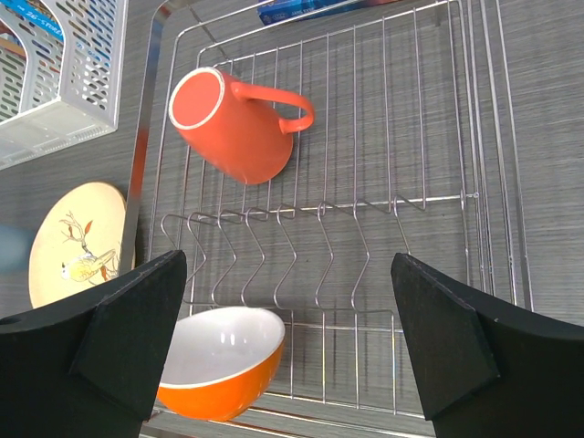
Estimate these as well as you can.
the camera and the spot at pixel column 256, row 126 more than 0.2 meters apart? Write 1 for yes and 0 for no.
1
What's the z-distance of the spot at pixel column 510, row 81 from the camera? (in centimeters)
31.7 centimeters
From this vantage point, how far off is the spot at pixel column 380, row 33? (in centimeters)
38.1 centimeters
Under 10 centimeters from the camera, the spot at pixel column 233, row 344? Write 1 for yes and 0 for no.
0
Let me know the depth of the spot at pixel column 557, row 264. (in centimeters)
27.4 centimeters
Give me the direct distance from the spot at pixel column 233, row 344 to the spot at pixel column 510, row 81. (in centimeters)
33.9 centimeters
